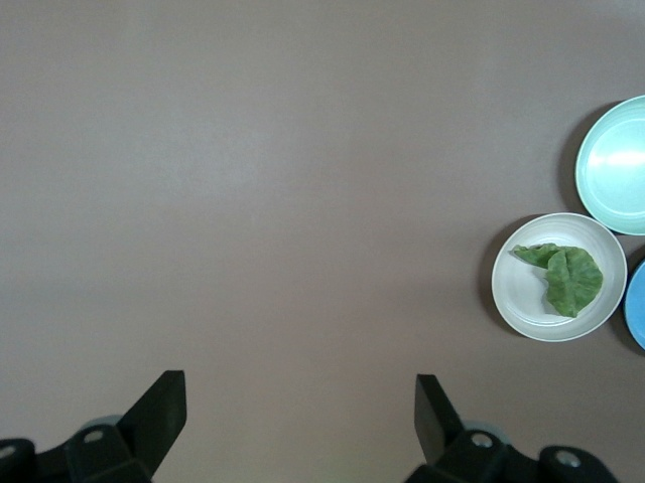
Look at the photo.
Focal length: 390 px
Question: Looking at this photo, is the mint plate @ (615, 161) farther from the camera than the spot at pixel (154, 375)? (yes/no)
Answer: No

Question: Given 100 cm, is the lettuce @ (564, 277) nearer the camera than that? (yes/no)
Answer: Yes

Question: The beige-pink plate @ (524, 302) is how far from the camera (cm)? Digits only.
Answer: 60.3

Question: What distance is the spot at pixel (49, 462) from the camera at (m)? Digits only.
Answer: 0.103

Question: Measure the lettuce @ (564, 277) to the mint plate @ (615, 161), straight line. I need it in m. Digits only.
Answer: 0.184

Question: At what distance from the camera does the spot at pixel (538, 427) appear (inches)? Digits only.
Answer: 25.2

